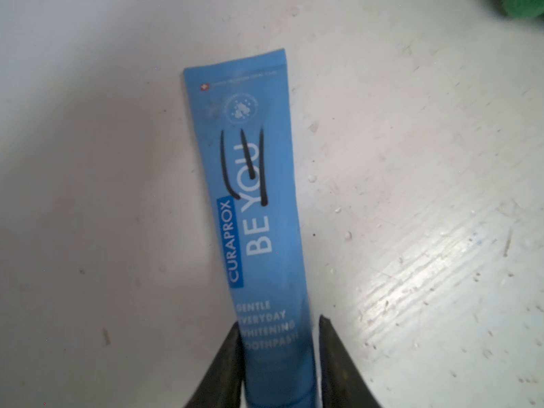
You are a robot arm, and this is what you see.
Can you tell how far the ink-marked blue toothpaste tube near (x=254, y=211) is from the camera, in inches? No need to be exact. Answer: 3 in
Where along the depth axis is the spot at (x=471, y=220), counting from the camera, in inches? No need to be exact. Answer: 4 in
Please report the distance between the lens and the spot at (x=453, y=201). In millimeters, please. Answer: 93 mm
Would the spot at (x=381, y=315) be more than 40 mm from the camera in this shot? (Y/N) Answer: Y
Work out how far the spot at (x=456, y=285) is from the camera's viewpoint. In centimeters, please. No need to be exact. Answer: 9 cm
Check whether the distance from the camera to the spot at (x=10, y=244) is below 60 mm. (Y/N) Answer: N
